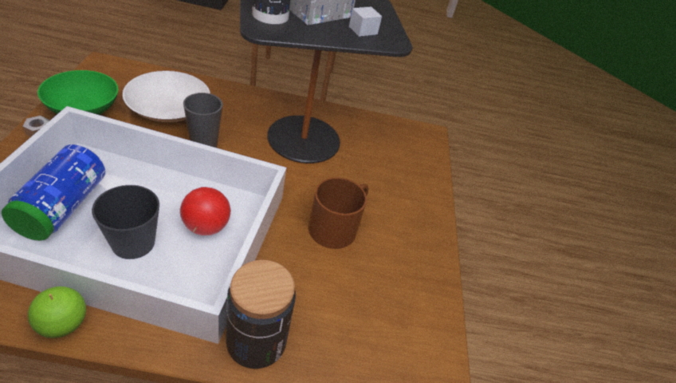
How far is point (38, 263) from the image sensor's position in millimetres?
619

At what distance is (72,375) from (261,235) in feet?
3.388

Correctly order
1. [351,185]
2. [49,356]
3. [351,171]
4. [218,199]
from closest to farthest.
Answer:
[49,356] < [218,199] < [351,185] < [351,171]

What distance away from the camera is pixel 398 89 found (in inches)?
112.75

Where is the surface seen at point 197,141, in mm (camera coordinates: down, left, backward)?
(-93, 261, -891)

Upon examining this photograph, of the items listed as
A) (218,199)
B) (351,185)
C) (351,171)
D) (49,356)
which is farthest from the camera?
(351,171)

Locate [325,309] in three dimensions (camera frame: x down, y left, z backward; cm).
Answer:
(17.9, 1.9, -72.9)

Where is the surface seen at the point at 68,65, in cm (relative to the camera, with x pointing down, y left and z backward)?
(-65.0, 138.9, -246.9)

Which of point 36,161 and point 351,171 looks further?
point 351,171

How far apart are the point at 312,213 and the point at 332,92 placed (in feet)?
6.565

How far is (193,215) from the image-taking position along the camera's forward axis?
73.2 centimetres

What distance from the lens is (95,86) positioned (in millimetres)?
981

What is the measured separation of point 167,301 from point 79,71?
1.976 ft

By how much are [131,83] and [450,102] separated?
219.5 cm

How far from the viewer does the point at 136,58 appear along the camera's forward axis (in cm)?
261.7

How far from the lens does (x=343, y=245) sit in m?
0.815

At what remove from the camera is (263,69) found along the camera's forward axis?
276.5cm

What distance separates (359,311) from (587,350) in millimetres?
1443

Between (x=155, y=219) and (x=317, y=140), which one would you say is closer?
(x=155, y=219)

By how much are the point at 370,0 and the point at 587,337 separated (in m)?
1.583

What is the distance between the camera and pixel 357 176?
95.5 cm

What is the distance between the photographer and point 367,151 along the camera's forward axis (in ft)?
3.338
